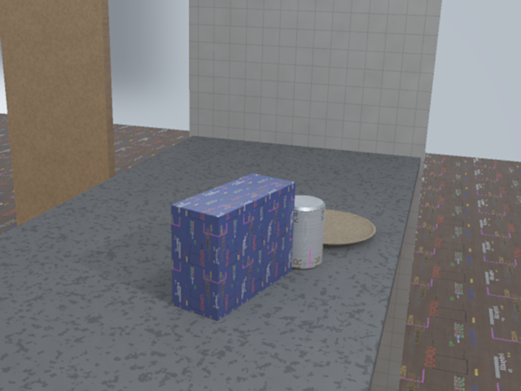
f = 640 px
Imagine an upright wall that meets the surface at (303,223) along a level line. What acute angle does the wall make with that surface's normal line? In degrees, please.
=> 90 deg
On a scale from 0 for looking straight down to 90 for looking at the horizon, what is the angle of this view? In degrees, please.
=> 72 deg
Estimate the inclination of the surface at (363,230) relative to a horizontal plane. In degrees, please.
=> 19 deg
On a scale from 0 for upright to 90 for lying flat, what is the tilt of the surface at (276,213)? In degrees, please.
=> 0 deg
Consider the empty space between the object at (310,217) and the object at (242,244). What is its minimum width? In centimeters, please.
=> 0.7 cm
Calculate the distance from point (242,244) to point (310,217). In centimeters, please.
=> 17.0 cm
